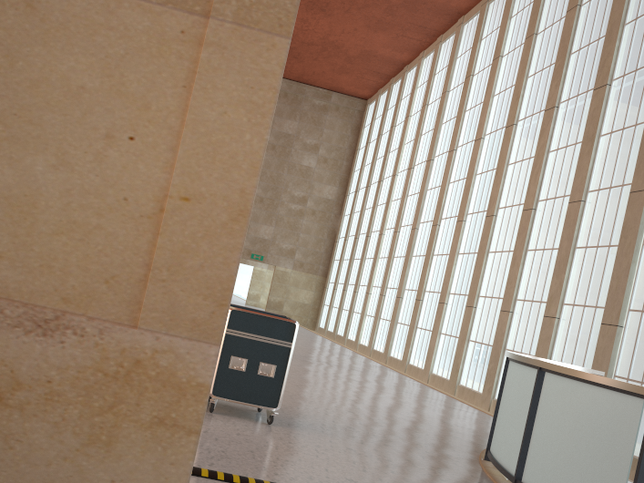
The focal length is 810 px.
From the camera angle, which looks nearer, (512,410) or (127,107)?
(127,107)

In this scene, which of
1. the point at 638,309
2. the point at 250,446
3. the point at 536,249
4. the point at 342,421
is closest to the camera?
the point at 250,446

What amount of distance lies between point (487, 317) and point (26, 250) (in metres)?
25.2

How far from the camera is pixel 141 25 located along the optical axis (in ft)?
17.1

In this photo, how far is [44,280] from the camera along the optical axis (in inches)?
199

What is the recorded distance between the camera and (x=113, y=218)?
514cm

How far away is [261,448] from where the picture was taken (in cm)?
958

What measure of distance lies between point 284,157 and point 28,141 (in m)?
55.1

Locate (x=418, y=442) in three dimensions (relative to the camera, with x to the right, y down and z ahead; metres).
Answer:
(1.57, 3.27, 13.10)

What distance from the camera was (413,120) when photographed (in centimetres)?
4647

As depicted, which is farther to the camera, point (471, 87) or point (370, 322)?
point (370, 322)

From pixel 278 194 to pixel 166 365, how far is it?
5480 centimetres

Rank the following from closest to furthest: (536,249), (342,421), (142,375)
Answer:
(142,375) < (342,421) < (536,249)

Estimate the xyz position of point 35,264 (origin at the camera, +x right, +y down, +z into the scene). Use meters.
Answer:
(-1.82, 0.15, 5.04)

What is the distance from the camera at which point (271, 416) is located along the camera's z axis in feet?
37.4

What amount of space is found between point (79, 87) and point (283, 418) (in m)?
8.12

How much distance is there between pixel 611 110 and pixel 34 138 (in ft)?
70.9

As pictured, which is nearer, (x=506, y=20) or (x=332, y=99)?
(x=506, y=20)

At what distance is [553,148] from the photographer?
2713cm

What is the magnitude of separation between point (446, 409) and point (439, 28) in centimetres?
2847

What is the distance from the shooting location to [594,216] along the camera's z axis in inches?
917

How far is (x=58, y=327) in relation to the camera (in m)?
5.02

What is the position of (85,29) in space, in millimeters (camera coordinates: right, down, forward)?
(-1514, -1353, 5145)
